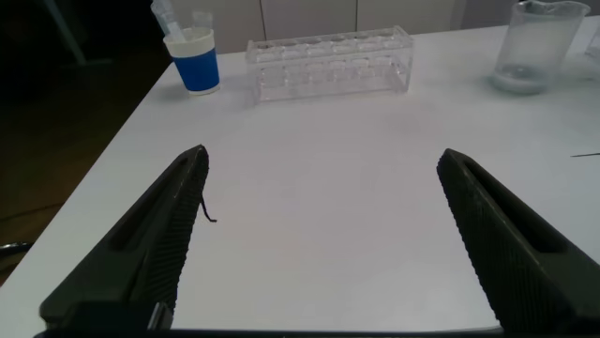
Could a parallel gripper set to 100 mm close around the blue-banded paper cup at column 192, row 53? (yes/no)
Yes
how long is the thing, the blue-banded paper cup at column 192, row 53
About 10.2 cm, I think.
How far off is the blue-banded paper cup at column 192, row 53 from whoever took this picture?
It's about 45.9 cm away.
